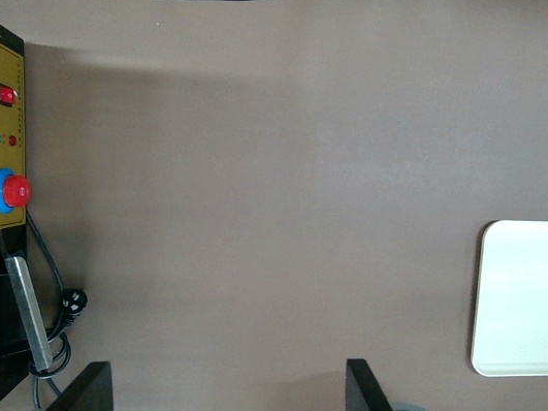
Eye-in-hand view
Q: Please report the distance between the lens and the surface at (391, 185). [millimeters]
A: 609 mm
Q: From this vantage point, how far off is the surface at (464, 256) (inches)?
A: 24.8 in
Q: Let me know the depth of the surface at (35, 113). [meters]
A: 0.551 m
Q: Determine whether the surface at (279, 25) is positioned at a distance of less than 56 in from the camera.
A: Yes
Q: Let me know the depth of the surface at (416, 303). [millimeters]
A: 627 mm
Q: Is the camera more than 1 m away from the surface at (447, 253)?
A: No
